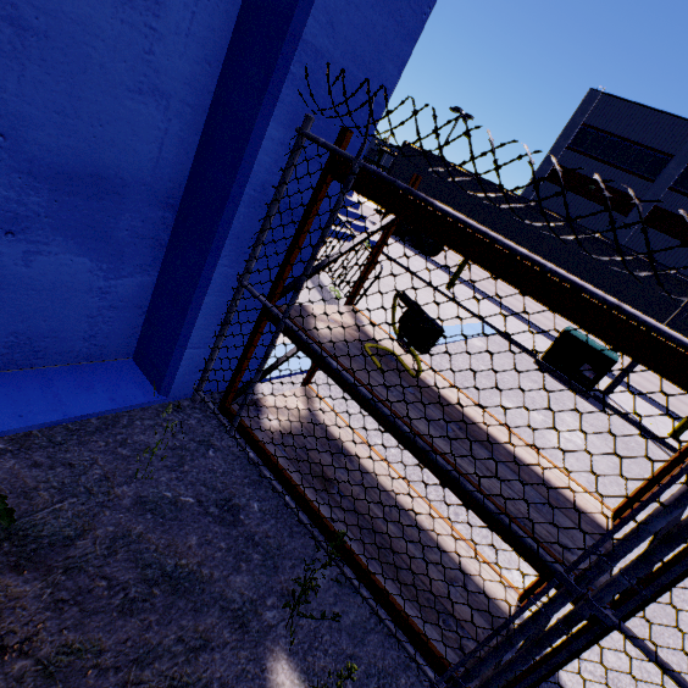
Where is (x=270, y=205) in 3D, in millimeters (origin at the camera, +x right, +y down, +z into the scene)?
(-477, -889, 2494)

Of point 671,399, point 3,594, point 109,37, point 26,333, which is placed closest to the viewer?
point 3,594

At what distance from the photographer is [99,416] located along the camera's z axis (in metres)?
2.61

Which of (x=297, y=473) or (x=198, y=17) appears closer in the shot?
(x=198, y=17)

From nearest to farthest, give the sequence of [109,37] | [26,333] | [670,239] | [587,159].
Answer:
1. [109,37]
2. [26,333]
3. [670,239]
4. [587,159]

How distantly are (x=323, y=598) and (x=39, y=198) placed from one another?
8.95ft

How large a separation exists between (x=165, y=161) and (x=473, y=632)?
11.5ft

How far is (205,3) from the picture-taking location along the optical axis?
2.05 metres

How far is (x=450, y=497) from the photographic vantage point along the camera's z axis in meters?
3.70

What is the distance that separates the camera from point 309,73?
2.17m

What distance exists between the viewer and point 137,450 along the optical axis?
2.53 m

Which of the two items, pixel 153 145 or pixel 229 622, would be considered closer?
pixel 229 622

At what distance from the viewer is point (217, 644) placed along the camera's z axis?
1.87 metres

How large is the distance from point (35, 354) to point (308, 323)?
5.92 feet

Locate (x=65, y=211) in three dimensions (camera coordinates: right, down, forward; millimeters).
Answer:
(-1576, -747, 2184)

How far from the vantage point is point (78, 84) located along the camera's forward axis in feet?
6.21

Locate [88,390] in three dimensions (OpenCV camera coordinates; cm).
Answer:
(-177, 32, 268)

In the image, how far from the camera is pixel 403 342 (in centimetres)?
282

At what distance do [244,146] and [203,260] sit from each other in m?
0.75

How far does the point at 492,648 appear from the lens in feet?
6.20

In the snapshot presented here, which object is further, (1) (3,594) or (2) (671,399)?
(2) (671,399)

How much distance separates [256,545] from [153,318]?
1.77 metres

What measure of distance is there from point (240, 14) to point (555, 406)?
26.2 ft
